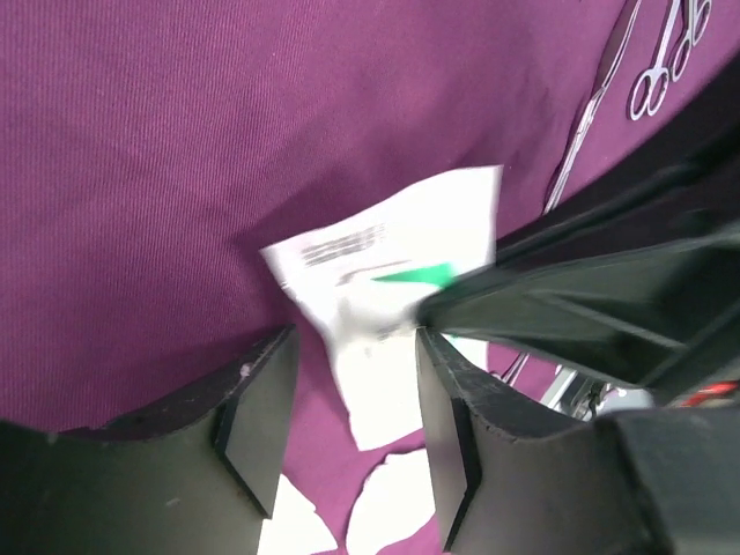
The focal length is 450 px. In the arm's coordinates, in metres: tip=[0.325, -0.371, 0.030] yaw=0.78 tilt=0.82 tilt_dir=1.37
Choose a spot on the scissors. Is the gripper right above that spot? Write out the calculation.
Scissors: pixel (687, 45)
Going straight down, the gripper lands at: (355, 333)
Gap right in the image ≈ 0.288 m
Gap up in the image ≈ 0.086 m
Image right, in the arm's axes = (cos(yaw), sin(yaw)) = (cos(0.78), sin(0.78)) = (0.711, 0.703)
Image up, in the arm's axes = (-sin(yaw), cos(yaw)) = (-0.703, 0.711)
Move = gap right * image right + gap up * image up = 0.288 * (0.711, 0.703) + 0.086 * (-0.703, 0.711) = (0.144, 0.264) m
Goal = tip + move = (0.325, -0.371) + (0.144, 0.264) = (0.469, -0.107) m
Length of the move = sqrt(0.144^2 + 0.264^2) = 0.301 m
Lined up (within 0.02 m)? 0.301 >= 0.02, so no
